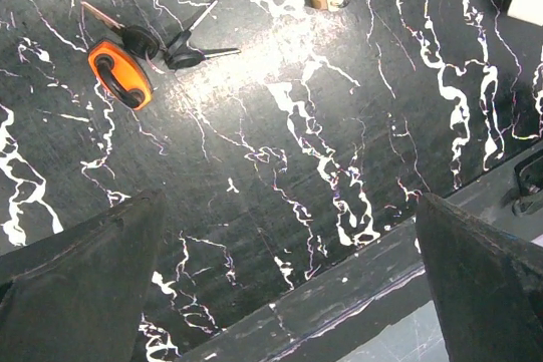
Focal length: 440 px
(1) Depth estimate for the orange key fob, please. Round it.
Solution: 25 centimetres
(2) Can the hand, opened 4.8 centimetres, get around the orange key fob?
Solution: yes
